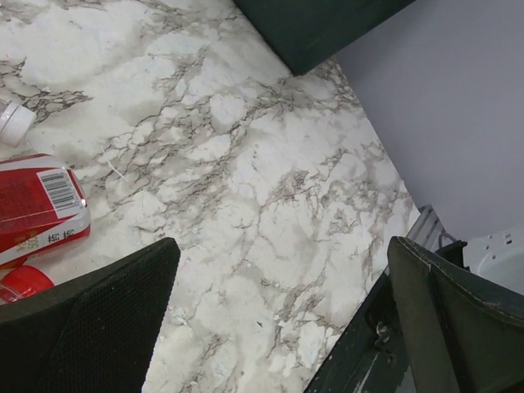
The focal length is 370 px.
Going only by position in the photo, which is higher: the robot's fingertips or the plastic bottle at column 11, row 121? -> The plastic bottle at column 11, row 121.
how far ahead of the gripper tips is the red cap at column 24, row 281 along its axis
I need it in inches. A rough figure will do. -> 1 in.
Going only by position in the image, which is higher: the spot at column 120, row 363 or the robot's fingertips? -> The robot's fingertips.
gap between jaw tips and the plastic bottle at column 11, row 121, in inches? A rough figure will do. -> 9 in.
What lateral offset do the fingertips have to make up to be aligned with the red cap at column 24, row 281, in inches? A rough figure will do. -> 6 in left.
